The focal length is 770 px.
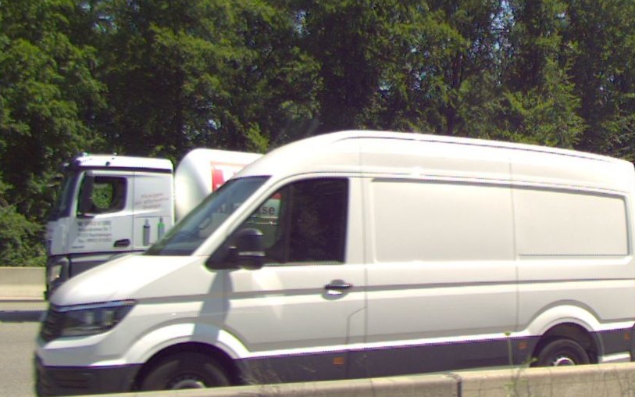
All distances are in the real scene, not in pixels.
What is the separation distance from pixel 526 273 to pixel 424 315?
45.4 inches

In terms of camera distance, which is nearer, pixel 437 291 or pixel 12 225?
pixel 437 291

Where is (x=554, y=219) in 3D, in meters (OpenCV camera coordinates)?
(2.38, 0.20, 7.44)

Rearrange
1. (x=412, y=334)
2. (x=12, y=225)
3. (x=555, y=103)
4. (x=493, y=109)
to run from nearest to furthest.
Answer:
(x=412, y=334) < (x=12, y=225) < (x=555, y=103) < (x=493, y=109)

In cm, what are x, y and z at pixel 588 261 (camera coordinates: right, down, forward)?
(277, 60, 748)

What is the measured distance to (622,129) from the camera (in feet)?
250

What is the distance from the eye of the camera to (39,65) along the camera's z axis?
156 ft

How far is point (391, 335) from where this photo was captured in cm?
664

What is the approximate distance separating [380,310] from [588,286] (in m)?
2.32

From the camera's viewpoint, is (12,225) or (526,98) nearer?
(12,225)

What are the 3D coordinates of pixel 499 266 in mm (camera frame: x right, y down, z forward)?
(1729, 614, 7066)

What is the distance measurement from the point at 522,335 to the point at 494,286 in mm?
548

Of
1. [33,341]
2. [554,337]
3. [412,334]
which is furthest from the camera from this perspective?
[33,341]

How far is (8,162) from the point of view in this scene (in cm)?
5099

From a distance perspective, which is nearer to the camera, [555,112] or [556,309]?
[556,309]

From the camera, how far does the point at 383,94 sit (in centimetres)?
5468

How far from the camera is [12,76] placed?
5255 centimetres

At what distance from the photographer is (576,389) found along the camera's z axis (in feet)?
14.3

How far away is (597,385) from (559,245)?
3.13 meters

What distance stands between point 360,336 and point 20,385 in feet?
12.6

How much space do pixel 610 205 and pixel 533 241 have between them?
1.08 metres

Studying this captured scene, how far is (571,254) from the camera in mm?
7415

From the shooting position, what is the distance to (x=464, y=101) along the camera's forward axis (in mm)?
68809
